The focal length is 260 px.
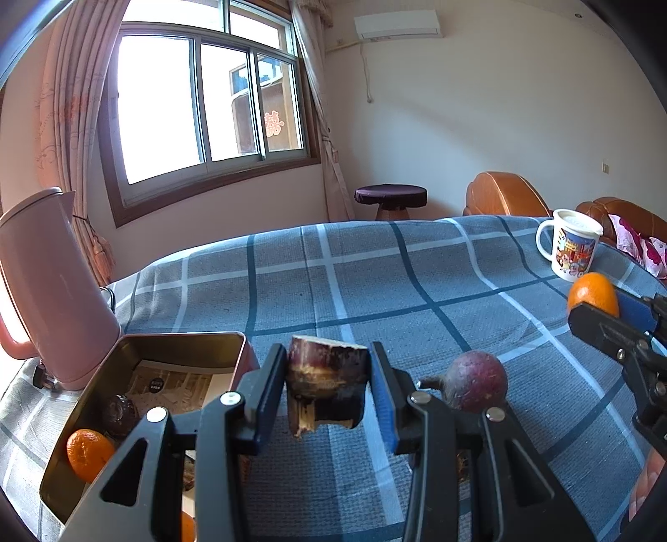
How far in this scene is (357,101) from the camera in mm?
2002

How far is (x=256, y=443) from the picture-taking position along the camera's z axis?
0.214ft

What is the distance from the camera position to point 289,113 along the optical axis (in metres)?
1.85

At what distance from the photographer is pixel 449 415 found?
6.6cm

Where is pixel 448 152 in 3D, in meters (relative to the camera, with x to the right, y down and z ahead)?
(1.133, -1.225, 1.931)

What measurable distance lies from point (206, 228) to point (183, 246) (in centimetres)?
16.8

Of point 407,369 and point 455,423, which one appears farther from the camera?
point 407,369

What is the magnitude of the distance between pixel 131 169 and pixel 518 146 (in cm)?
286.3

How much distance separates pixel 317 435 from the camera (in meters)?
0.16

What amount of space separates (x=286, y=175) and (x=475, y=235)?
169.0 cm

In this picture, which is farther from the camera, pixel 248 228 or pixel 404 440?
pixel 248 228

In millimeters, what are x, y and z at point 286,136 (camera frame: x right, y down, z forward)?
(-338, -1268, 1894)

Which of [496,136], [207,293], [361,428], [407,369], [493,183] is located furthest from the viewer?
[496,136]

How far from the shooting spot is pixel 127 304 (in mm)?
317

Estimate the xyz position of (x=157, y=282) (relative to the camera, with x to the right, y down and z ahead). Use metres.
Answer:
(-0.259, -0.004, 0.330)

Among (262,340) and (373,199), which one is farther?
(373,199)

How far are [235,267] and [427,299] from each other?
0.26 m

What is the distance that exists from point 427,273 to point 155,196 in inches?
44.98

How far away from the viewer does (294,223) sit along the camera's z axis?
1.94 metres

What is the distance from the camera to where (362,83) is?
1875 millimetres

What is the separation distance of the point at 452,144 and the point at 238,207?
1935 millimetres

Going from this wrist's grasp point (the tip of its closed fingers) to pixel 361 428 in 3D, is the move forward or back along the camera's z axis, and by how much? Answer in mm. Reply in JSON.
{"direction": "forward", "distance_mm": 27}

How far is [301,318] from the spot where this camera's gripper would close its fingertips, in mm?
157

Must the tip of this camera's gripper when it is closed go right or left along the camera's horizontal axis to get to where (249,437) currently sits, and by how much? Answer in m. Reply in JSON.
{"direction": "left", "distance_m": 0.023}

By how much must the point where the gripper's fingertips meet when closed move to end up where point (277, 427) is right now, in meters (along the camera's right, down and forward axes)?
(-0.036, 0.070, 0.034)

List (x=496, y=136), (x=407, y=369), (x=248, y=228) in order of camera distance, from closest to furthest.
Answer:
1. (x=407, y=369)
2. (x=248, y=228)
3. (x=496, y=136)

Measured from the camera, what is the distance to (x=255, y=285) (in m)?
0.33
